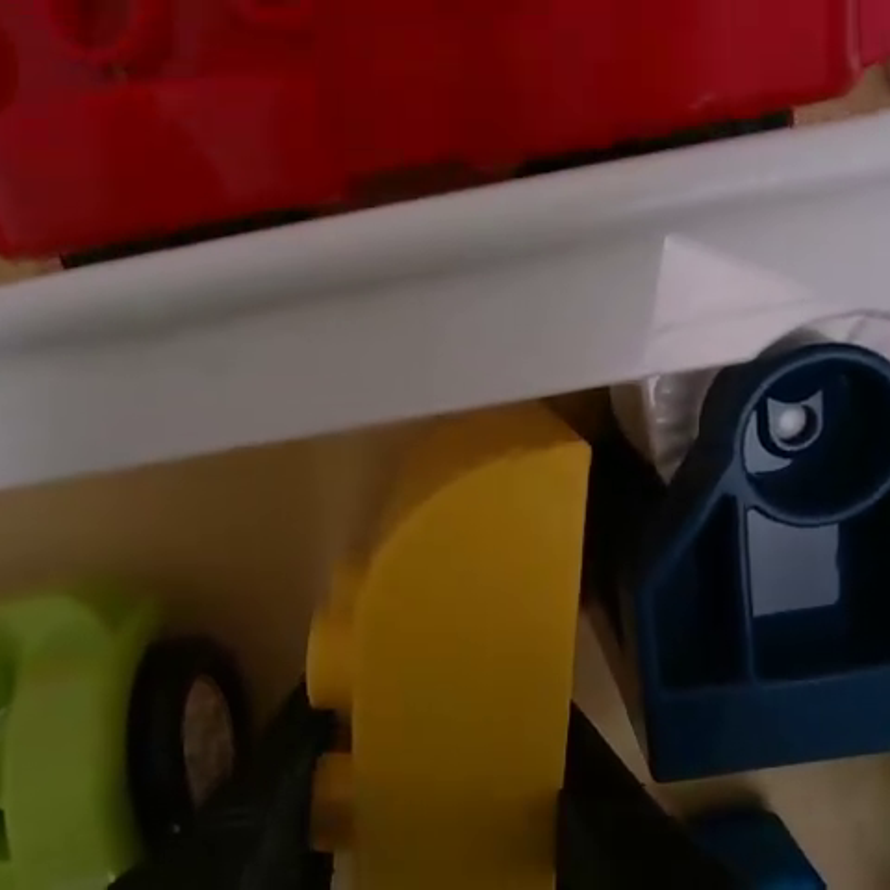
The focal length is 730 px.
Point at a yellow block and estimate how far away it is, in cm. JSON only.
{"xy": [444, 640], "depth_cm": 6.5}
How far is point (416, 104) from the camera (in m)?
0.059
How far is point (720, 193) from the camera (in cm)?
4.9
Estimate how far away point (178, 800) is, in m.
0.081
